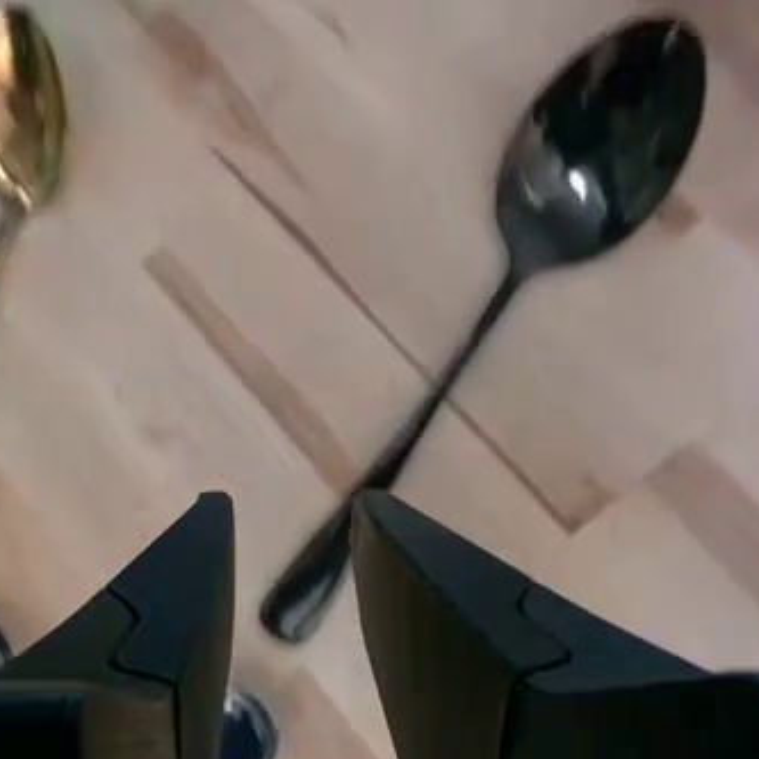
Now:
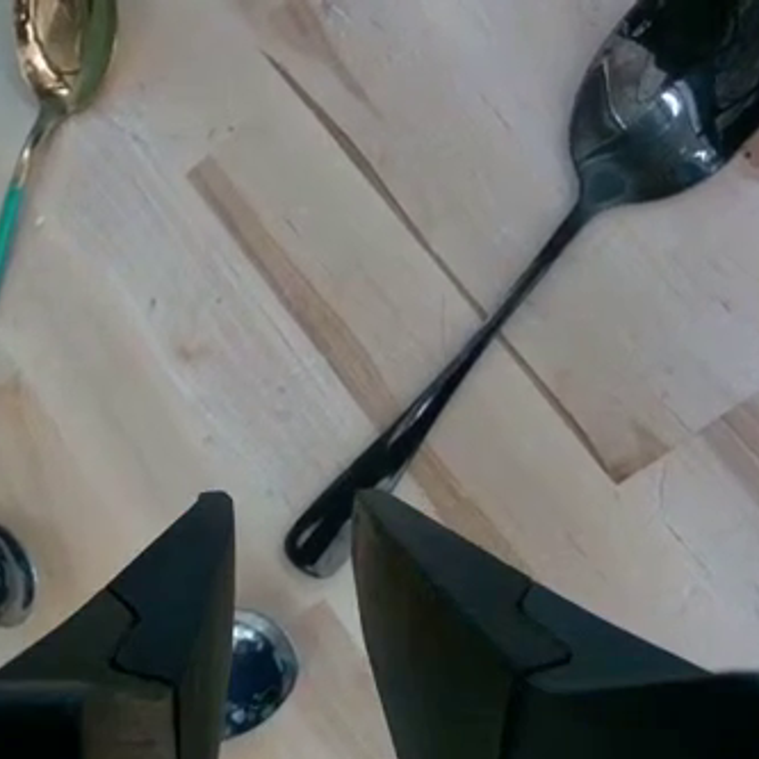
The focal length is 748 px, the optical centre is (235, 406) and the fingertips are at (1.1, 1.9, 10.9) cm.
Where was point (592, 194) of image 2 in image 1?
[522, 263]
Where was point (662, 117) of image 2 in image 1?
[572, 196]
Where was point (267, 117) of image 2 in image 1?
[215, 207]
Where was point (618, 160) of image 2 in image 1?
[541, 232]
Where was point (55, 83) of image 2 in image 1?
[15, 188]
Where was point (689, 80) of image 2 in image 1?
[590, 165]
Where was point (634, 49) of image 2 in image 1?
[542, 136]
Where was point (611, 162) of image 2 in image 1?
[536, 234]
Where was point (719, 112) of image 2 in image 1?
[620, 192]
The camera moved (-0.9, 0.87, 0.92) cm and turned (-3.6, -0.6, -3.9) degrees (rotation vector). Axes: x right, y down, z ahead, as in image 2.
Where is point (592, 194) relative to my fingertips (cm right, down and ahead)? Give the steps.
Same point in image 1: (522, 263)
Lens distortion: small
Corrected for the turn = (522, 263) rotated by (3.6, 0.6, 3.9) degrees = (546, 234)
Parallax in x = 546 - 592 = -46 px
Pixels from centre = 546 - 235 = 311 px
Depth = (focal length * move right - pixels from centre * move ahead) / parallax = (748 * (-0.9) - 311 * 0.92) / (-46) = (-673.2 - 286.12) / (-46) = -959.32 / (-46) = 20.9 cm
Right of the camera = (x - centre x) * depth / focal length = (592 - 235) * 20.9 / 748 = 10.0 cm
Down from the camera = (y - centre y) * depth / focal length = (194 - 406) * 20.9 / 748 = -5.9 cm
From the fingertips = (right, down, depth) - fingertips = (10.0, -5.9, 20.9) - (1.1, 1.9, 10.9) = (8.9, -7.8, 10.0) cm
Between the fingers? no
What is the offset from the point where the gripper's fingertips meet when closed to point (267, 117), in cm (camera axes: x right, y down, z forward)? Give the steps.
Same point in image 1: (215, 207)
Lens distortion: small
Corrected for the turn = (215, 207) rotated by (3.6, 0.6, 3.9) degrees = (238, 155)
Parallax in y = 155 - 117 = 38 px
Pixels from centre = 155 - 406 = -251 px
Depth = (focal length * move down - pixels from centre * move ahead) / parallax = (748 * 0.87 - (-251) * 0.92) / 38 = (650.76 - (-230.92)) / 38 = 881.68 / 38 = 23.2 cm
Right of the camera = (x - centre x) * depth / focal length = (267 - 235) * 23.2 / 748 = 1.0 cm
Down from the camera = (y - centre y) * depth / focal length = (117 - 406) * 23.2 / 748 = -9.0 cm
From the fingertips = (right, down, depth) - fingertips = (1.0, -9.0, 23.2) - (1.1, 1.9, 10.9) = (-0.1, -10.9, 12.3) cm
Between the fingers? no
